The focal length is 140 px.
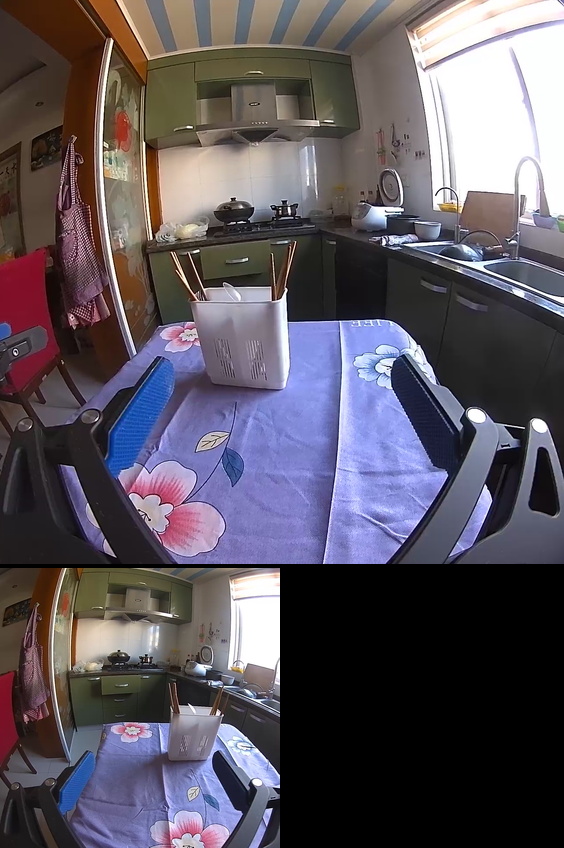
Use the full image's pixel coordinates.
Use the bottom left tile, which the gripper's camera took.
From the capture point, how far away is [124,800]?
10.66 inches

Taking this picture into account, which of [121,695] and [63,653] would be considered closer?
[63,653]

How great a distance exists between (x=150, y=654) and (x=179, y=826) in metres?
2.400

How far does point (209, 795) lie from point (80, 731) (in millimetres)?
1889

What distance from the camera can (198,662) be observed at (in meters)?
1.828

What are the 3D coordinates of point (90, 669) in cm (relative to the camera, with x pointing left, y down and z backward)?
(66.4, -51.3, -179.9)

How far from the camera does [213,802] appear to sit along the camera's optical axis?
247mm

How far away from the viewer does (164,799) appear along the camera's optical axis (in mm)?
272

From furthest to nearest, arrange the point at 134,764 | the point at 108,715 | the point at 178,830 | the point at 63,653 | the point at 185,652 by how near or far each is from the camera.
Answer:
1. the point at 185,652
2. the point at 108,715
3. the point at 63,653
4. the point at 134,764
5. the point at 178,830

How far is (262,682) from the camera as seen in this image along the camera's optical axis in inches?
38.56

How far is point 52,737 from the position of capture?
1199mm

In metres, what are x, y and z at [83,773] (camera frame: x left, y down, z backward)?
(0.043, 0.047, -0.092)

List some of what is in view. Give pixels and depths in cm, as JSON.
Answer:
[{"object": "purple floral tablecloth", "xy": [131, 781], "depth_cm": 32.7}]

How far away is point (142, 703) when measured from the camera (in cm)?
196.5

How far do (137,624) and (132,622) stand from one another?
121 millimetres

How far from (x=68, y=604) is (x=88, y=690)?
1.119 m

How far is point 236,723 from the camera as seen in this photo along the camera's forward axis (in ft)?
2.833

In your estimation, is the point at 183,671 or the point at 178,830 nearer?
the point at 178,830
